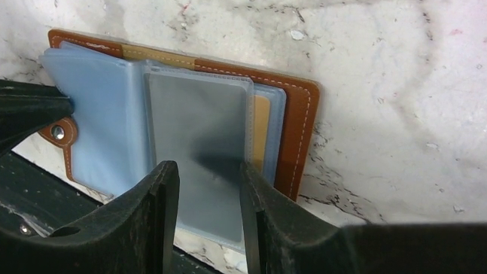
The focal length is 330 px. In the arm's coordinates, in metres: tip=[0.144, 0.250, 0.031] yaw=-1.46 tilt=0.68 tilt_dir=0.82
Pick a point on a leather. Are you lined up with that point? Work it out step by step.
Leather: pixel (300, 89)
Where the gripper would land, going straight down: (221, 156)
Gap right in the picture ≈ 0.035 m
Gap up in the picture ≈ 0.037 m
Picture right, in the arm's axes = (cos(yaw), sin(yaw)) = (cos(-1.46), sin(-1.46)) = (0.111, -0.994)
Picture up, in the arm's axes = (-sin(yaw), cos(yaw)) = (0.994, 0.111)
Move = gap right × picture right + gap up × picture up = 0.035 × (0.111, -0.994) + 0.037 × (0.994, 0.111) = (0.041, -0.031) m
Goal = tip + move = (0.144, 0.250) + (0.041, -0.031) = (0.185, 0.219) m
Distance to move = √(0.041² + (-0.031)²) = 0.051 m
Lined up (within 0.02 m)? 0.051 ≥ 0.02, so no
